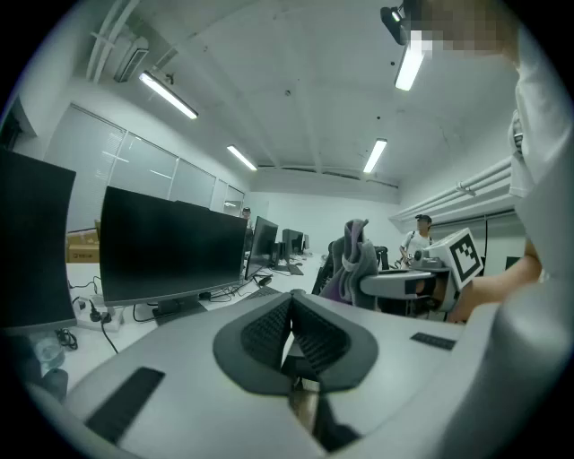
range to the surface at (287, 206) = 14.6 ft
front-most of the surface at (214, 278), the surface at (247, 164) = the surface at (214, 278)
viewer distance to the surface at (266, 208) = 15.0 ft
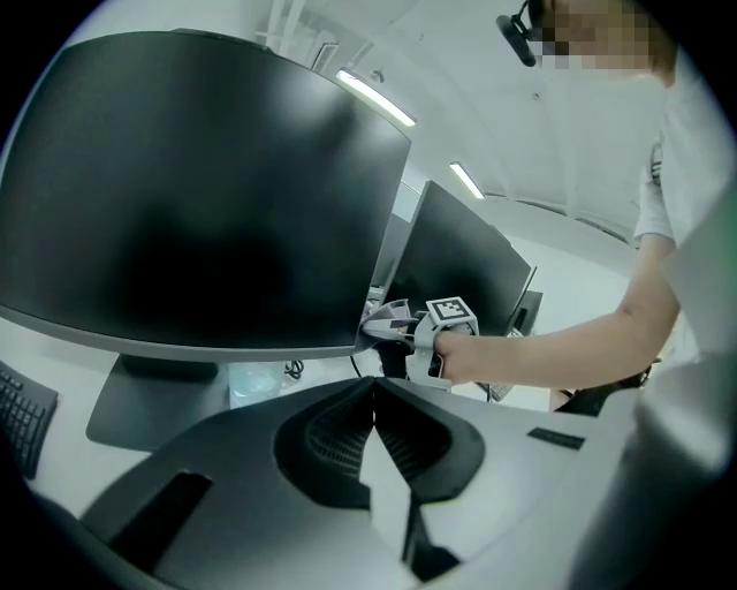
range to the surface at (354, 194) = 0.6 ft
front-most of the surface at (260, 189), the surface at (514, 264) = the surface at (260, 189)
viewer distance to the surface at (409, 198) = 10.4 ft
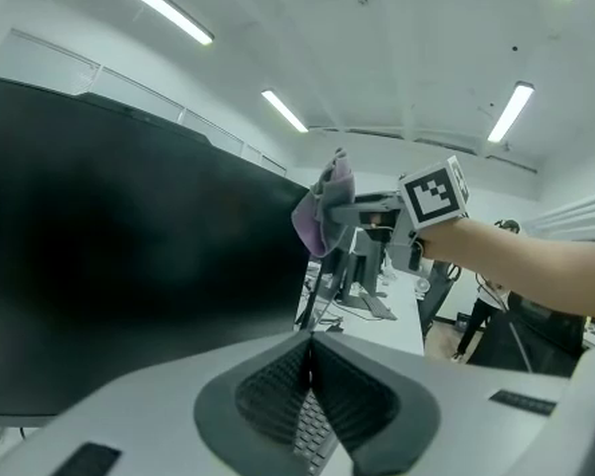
range to the surface at (479, 238) = 0.6 ft
front-most of the surface at (324, 87), the surface at (263, 50) = the surface at (263, 50)
viewer distance to the surface at (320, 213) = 1.0 ft
